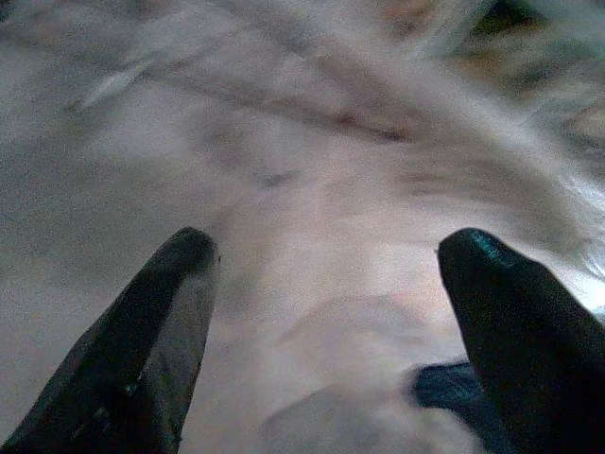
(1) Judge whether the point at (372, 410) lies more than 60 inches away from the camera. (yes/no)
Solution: No.
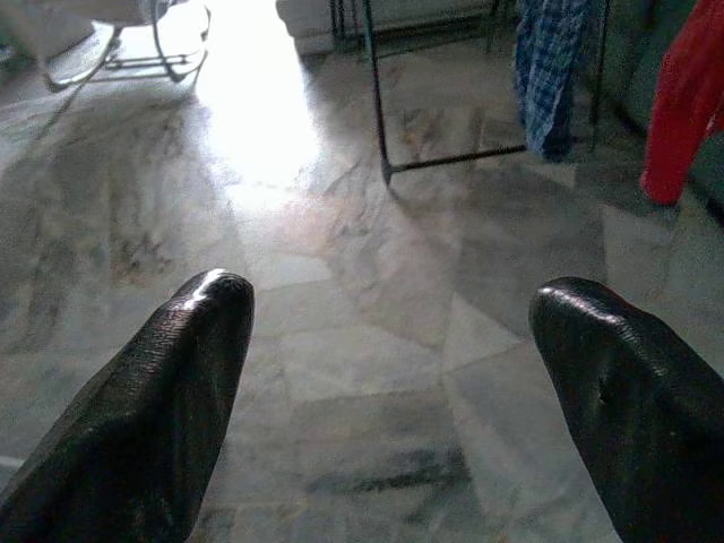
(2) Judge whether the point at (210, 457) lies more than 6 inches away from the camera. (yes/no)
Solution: No.
